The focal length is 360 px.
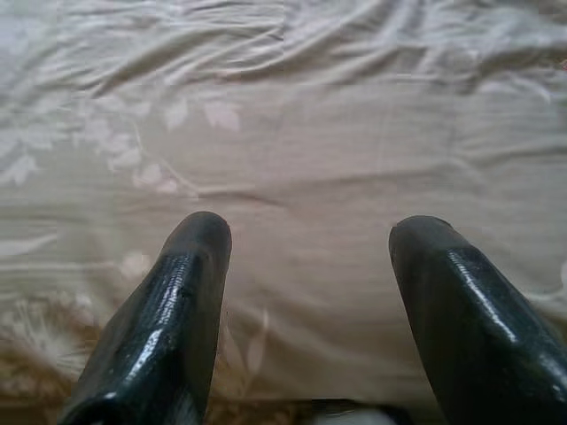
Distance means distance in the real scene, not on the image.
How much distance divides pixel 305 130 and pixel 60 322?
0.778 feet

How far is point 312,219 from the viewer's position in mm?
270

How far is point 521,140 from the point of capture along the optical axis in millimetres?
302

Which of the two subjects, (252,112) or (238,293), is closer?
(238,293)

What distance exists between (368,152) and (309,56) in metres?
0.135

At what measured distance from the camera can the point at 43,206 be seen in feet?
0.932

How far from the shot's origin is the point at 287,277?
0.819 ft

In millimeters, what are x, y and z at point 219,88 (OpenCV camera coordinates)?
(-61, -118, 345)

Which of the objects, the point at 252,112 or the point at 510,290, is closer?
the point at 510,290

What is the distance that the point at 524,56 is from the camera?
352 millimetres

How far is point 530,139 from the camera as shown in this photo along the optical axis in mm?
302

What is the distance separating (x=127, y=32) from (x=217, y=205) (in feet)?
0.858

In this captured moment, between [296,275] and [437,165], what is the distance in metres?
0.149

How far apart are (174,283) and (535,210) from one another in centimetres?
29.2

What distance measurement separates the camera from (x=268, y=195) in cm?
28.1

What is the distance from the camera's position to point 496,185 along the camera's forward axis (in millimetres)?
280

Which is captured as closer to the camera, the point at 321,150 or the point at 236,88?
the point at 321,150

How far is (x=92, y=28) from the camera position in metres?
0.404

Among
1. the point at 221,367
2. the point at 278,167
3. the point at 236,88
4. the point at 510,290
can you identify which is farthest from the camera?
the point at 236,88

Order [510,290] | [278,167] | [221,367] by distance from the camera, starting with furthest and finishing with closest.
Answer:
[278,167], [221,367], [510,290]

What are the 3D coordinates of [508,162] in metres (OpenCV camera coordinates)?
(0.185, -0.040, 0.291)

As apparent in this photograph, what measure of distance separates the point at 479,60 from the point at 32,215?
1.401 feet

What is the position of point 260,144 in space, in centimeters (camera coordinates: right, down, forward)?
(-1.9, -5.7, 30.8)
